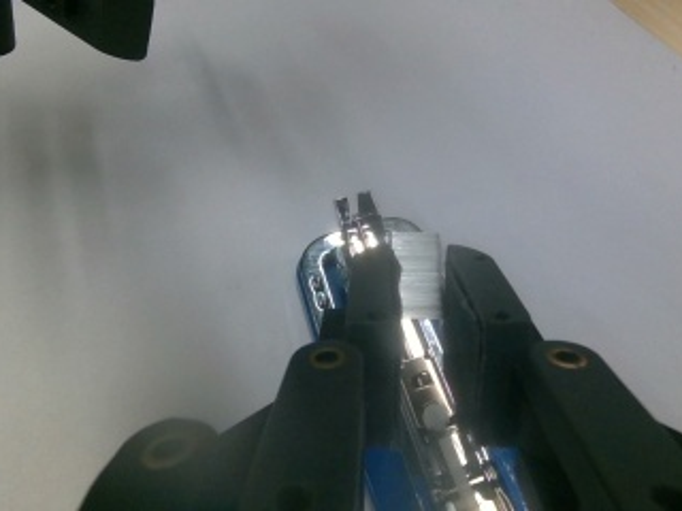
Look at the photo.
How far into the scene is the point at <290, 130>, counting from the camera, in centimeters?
25.8 centimeters

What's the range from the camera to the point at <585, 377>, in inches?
2.4 inches

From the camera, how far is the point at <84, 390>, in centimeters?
18.7 centimeters

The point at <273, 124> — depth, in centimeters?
26.2 centimeters

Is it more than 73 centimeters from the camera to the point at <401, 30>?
no

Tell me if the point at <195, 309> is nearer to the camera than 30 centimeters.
yes

